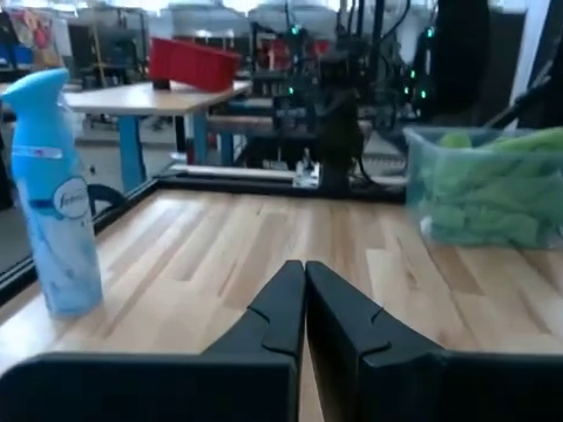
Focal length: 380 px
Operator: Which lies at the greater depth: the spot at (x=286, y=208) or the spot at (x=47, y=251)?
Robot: The spot at (x=286, y=208)
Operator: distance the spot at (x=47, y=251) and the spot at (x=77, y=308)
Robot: About 72 mm
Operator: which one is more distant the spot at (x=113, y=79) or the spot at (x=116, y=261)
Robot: The spot at (x=113, y=79)
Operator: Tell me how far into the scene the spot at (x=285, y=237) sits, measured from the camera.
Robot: About 592 mm
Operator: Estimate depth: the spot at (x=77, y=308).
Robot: About 392 mm
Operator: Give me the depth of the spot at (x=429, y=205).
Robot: About 591 mm
